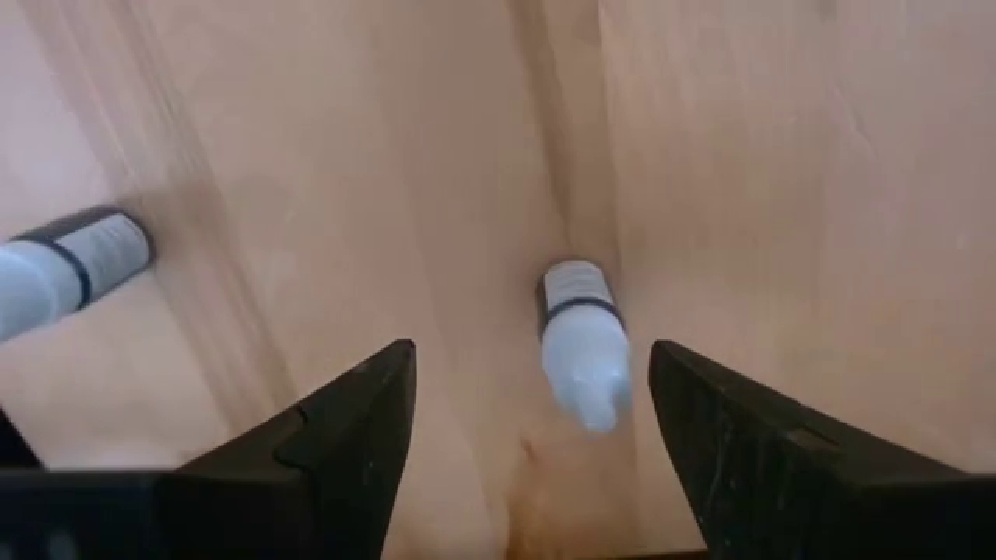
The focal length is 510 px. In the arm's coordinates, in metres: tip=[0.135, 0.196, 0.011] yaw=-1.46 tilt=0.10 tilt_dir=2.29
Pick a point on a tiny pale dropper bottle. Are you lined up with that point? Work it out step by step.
Tiny pale dropper bottle: pixel (581, 338)
Where the gripper would land: (544, 367)
Error right in the image ≈ 0.006 m
Error up in the image ≈ 0.012 m
Image right, in the arm's axes = (cos(yaw), sin(yaw)) = (cos(-1.46), sin(-1.46)) = (0.111, -0.994)
Image up, in the arm's axes = (-sin(yaw), cos(yaw)) = (0.994, 0.111)
Move = error right × image right + error up × image up = 0.006 × (0.111, -0.994) + 0.012 × (0.994, 0.111) = (0.013, -0.005) m
Target = tip + move = (0.135, 0.196) + (0.013, -0.005) = (0.148, 0.191) m
Length of the move = √(0.013² + (-0.005)²) = 0.014 m
Lined up (within 0.02 m)? 0.014 < 0.02, so yes
